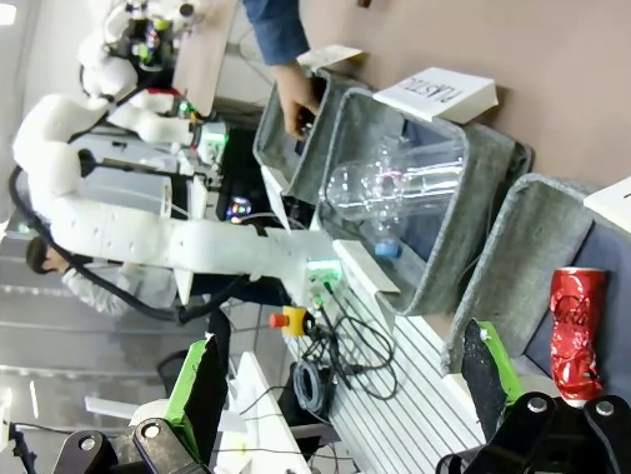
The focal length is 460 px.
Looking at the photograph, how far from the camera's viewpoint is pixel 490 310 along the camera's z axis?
0.426 meters

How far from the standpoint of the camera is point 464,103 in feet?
1.495

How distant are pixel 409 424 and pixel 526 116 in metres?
0.590

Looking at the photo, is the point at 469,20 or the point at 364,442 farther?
the point at 364,442

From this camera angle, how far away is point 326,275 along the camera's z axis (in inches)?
39.58

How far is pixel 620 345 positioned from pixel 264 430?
0.949 metres

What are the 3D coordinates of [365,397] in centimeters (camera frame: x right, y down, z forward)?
(10.5, 33.4, 91.0)

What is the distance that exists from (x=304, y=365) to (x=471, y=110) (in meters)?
0.761

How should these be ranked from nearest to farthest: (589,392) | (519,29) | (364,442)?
(589,392) < (519,29) < (364,442)

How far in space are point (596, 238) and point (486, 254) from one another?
4.17 inches

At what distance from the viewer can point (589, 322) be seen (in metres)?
0.339

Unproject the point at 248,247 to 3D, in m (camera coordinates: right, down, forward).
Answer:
(-0.139, 0.020, 0.931)

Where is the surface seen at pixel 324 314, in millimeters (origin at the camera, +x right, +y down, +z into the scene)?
(20, 174, 1011)

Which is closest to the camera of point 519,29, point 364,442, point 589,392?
point 589,392

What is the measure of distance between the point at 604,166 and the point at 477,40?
260mm

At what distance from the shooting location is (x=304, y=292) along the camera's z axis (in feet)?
3.523

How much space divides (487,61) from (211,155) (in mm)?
1608

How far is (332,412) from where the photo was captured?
102.9 cm

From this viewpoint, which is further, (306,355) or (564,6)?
(306,355)

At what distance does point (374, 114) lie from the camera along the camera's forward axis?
647mm

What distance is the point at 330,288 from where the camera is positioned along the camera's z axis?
39.86 inches

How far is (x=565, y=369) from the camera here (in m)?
0.344
